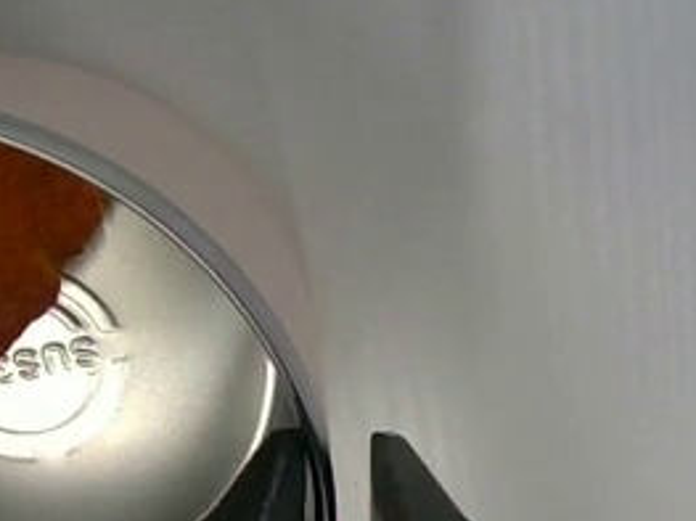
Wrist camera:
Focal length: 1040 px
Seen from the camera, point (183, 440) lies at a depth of 0.200m.
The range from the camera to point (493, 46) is 0.184m.
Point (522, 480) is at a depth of 0.209m.
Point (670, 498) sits 0.211m from the camera.
